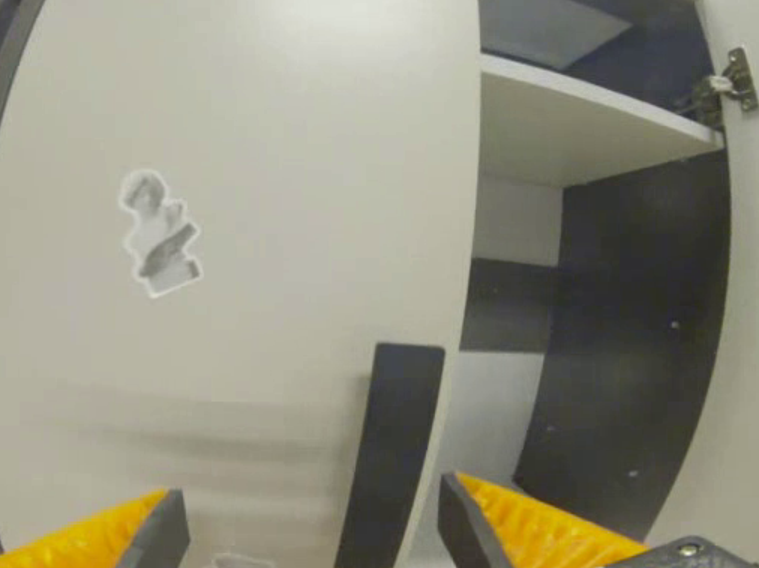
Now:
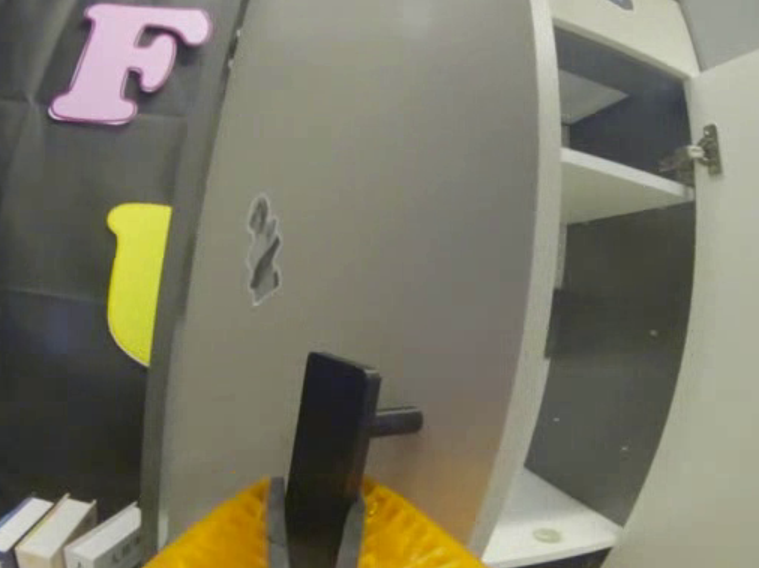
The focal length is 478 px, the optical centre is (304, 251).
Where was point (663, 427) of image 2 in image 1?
[684, 450]
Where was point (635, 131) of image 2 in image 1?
[646, 61]
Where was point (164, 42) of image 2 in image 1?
hidden
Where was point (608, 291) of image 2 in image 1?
[614, 269]
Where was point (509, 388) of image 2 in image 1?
moved
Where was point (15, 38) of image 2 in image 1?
out of view
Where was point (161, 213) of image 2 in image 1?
hidden
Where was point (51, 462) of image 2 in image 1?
out of view
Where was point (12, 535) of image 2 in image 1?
out of view
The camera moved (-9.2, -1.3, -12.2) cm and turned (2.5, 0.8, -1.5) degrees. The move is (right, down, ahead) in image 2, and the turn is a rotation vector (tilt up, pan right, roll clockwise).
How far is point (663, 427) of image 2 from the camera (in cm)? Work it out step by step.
In image 1: (684, 450)
Lens distortion: too large to triangulate
Estimated depth: about 40.0 cm
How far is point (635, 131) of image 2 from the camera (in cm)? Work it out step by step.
In image 1: (646, 61)
Lens distortion: too large to triangulate
Estimated depth: about 53.8 cm
